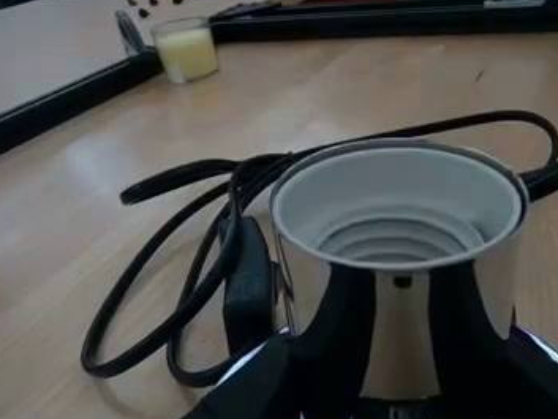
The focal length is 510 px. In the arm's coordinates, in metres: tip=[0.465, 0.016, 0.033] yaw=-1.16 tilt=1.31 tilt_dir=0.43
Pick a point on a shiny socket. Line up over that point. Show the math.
Shiny socket: pixel (395, 280)
Going straight down, the gripper lands at: (395, 359)
Error right in the image ≈ -0.001 m
Error up in the image ≈ -0.019 m (measured parallel to the ground, though from here the point appears above the landing spot)
Image right, in the arm's axes = (cos(yaw), sin(yaw)) = (cos(-1.16), sin(-1.16)) = (0.399, -0.917)
Image up, in the arm's axes = (-sin(yaw), cos(yaw)) = (0.917, 0.399)
Move = error right × image right + error up × image up = -0.001 × (0.399, -0.917) + (-0.019) × (0.917, 0.399) = (-0.018, -0.007) m
Goal = tip + move = (0.465, 0.016) + (-0.018, -0.007) = (0.447, 0.009) m
Length of the move = √((-0.018)² + (-0.007)²) = 0.019 m
Lined up already (within 0.02 m)? 0.019 < 0.02, so yes
